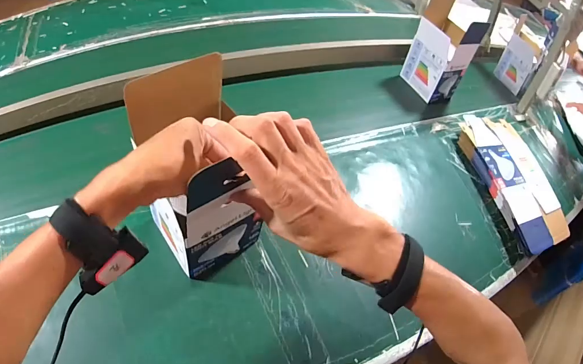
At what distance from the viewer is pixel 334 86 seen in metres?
0.850

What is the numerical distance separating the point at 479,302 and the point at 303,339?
26.4cm

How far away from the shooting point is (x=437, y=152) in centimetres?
78.3

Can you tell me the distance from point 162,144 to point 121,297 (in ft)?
0.960

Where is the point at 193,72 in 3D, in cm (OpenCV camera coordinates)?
(-10.4, -12.2, 36.7)

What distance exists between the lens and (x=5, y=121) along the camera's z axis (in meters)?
0.538

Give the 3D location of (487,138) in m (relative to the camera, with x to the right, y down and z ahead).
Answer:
(0.508, -0.111, 0.789)

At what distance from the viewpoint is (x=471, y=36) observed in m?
0.712

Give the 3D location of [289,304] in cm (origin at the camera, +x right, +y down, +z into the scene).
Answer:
(0.2, 17.9, 50.1)

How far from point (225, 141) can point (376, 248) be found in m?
0.165

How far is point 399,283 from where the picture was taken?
1.018 ft

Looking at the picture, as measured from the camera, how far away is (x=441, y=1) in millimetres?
803

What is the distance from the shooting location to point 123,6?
949 mm

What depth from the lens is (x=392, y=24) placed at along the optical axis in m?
1.147

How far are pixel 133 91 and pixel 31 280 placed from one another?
22.2cm

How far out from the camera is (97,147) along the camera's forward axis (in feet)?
1.944
